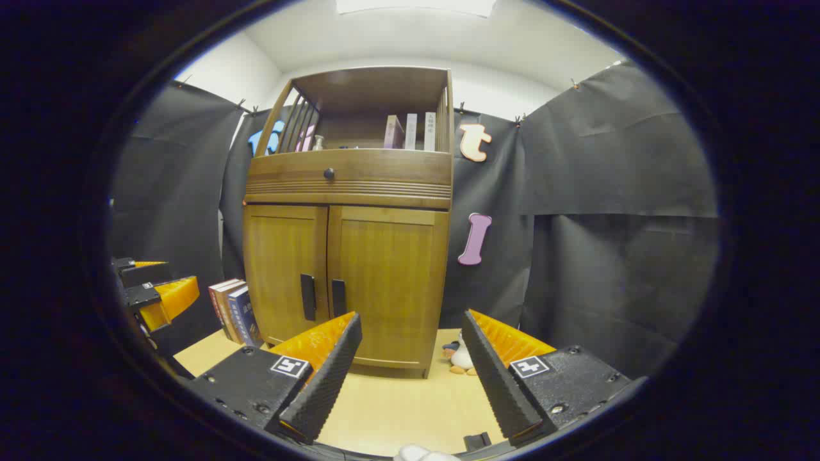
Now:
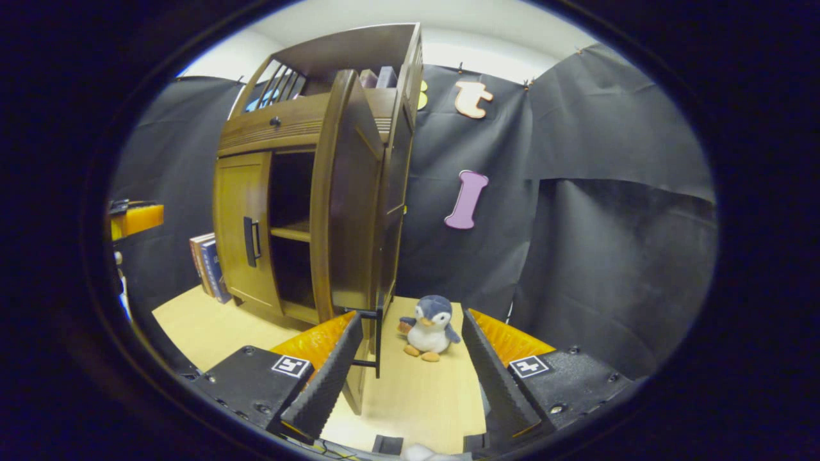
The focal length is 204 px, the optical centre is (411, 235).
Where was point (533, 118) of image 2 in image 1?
[525, 155]
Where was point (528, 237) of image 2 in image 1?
[527, 264]
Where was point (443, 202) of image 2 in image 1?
[455, 242]
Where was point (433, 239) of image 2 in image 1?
[448, 274]
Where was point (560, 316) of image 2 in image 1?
[567, 324]
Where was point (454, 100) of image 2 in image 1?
[459, 145]
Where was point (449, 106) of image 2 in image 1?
[455, 151]
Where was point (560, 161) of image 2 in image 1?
[554, 198]
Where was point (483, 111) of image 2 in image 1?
[484, 154]
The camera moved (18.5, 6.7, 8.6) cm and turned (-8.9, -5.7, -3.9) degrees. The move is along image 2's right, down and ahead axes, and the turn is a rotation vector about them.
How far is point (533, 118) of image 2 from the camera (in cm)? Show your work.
Same point in image 1: (525, 155)
Lens distortion: too large to triangulate
Depth by eye ≈ 77.1 cm
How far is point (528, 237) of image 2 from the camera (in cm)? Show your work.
Same point in image 1: (527, 264)
Lens distortion: too large to triangulate
Depth by eye ≈ 91.5 cm
